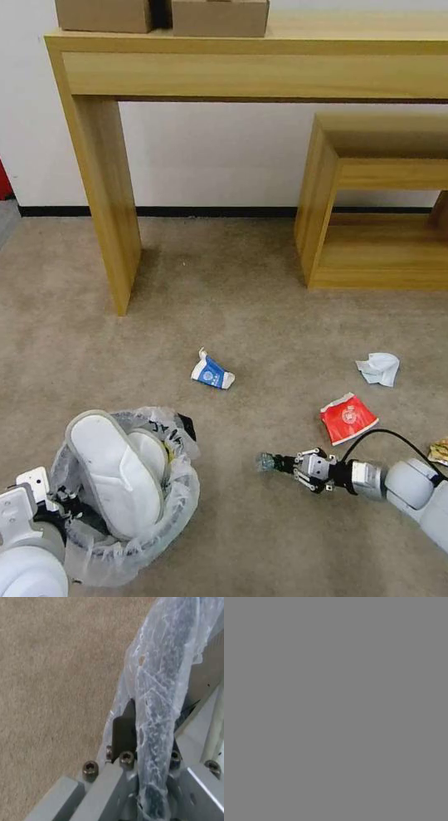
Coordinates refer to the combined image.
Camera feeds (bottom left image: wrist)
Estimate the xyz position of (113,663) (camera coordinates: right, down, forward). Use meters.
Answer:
(0.003, -0.074, 0.398)

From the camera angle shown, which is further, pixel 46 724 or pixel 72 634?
pixel 72 634

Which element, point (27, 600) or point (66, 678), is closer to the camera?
point (66, 678)

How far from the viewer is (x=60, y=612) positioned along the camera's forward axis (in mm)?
429

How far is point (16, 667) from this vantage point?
0.398m

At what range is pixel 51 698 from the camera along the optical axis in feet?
1.251

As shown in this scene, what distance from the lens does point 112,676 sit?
0.391m

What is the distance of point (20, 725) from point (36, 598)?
0.757ft

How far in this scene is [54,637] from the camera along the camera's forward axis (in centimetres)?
41.5

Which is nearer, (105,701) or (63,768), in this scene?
(63,768)

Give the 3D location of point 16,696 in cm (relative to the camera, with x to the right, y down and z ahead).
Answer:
(-19.7, -1.9, 38.2)

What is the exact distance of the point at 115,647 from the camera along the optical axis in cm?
40.9

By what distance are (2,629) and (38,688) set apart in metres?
0.141

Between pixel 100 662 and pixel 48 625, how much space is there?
0.456 feet

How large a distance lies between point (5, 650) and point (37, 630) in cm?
7.6

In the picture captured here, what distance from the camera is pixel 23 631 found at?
41.8cm

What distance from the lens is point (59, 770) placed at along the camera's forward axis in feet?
1.138

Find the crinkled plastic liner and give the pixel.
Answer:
(162, 673)
